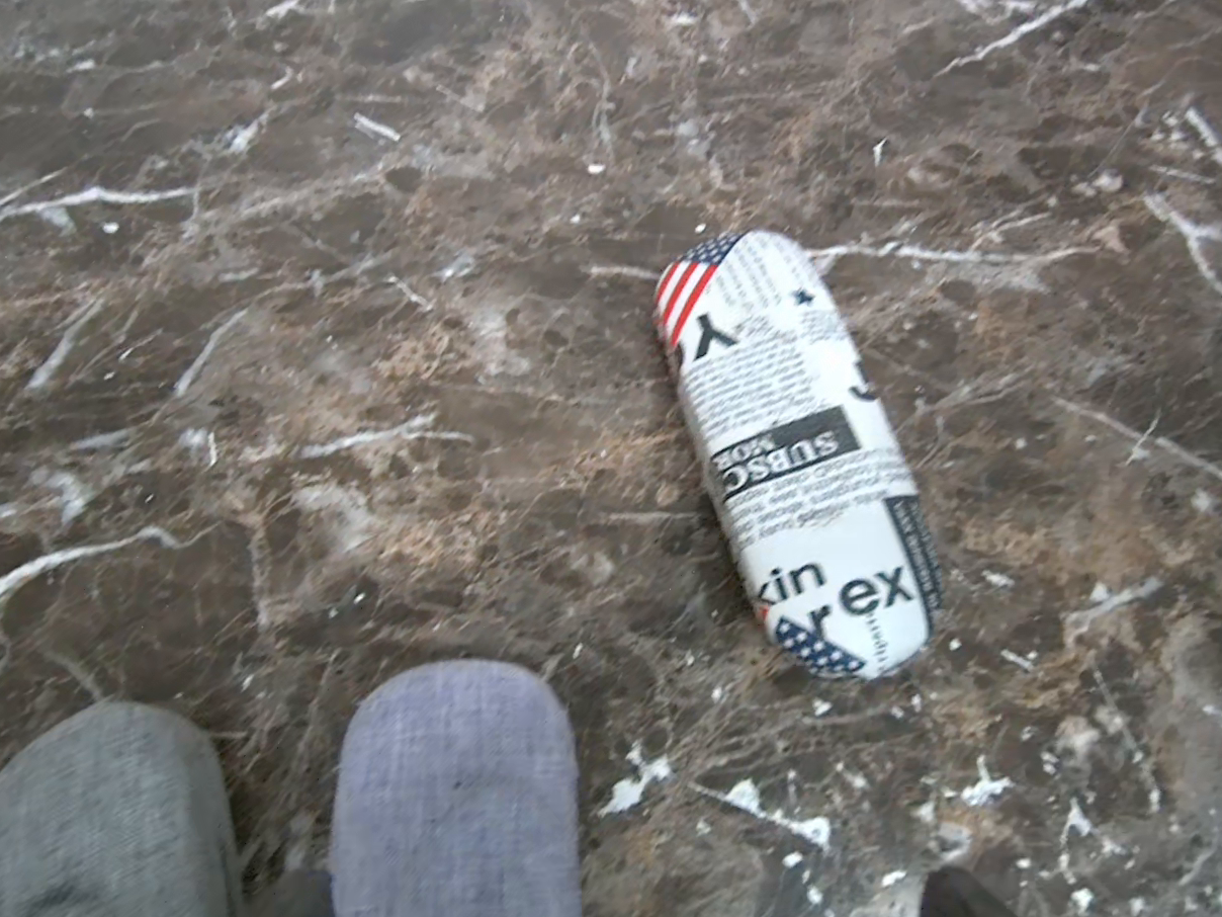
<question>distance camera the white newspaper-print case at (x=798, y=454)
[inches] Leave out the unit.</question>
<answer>8.4</answer>
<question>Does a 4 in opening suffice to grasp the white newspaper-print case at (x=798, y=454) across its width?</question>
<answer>yes</answer>
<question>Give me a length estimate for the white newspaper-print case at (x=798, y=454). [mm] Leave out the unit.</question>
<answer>156</answer>
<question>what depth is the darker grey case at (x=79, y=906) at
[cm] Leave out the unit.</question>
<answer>15.8</answer>
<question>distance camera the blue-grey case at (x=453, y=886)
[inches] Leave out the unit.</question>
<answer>6.4</answer>
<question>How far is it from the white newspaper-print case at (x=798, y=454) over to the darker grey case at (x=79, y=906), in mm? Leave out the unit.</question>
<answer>217</answer>
